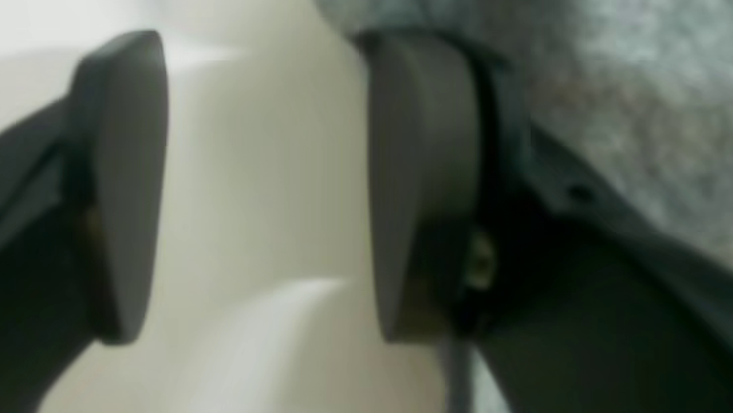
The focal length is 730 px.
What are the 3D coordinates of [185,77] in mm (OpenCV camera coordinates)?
(-30, -21, 115)

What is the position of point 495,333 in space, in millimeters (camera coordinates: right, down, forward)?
(15, 15, 93)

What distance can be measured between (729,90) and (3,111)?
4.32 inches

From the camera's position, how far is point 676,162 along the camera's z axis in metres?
0.096

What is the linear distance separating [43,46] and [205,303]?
0.053 metres

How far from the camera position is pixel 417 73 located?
0.081m

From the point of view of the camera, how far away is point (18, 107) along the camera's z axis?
11.9 centimetres

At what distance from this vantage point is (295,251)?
125 mm

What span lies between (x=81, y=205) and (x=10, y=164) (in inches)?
0.44

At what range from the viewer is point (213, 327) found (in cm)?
13.1

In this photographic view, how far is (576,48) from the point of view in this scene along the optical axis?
91mm

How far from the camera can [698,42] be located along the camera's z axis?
0.298ft

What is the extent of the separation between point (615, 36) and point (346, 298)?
0.062 metres

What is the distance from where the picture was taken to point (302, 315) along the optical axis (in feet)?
0.424

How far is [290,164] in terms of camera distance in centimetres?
11.9

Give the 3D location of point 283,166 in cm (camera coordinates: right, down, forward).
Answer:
(-1.4, -0.7, 12.0)
